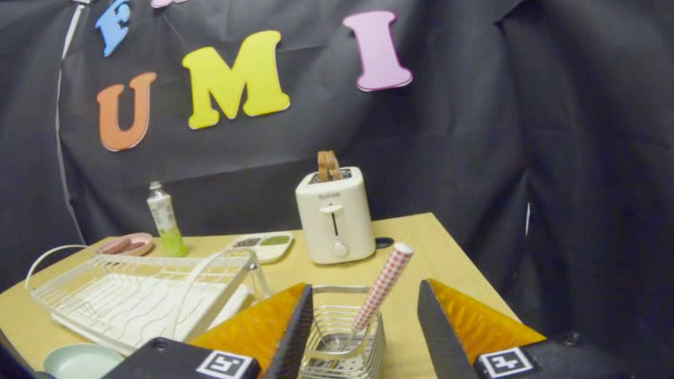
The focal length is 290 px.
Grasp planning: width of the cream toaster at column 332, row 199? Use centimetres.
Somewhere near 12.0 cm.
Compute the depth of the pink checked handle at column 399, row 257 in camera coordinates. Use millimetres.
Maybe 165 mm.
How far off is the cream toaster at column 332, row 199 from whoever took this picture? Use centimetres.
It's about 47.3 cm away.
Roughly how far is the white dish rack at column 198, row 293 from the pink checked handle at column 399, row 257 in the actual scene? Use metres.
Around 0.392 m, point to point.
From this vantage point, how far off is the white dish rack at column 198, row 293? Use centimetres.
Depth: 36.8 cm.
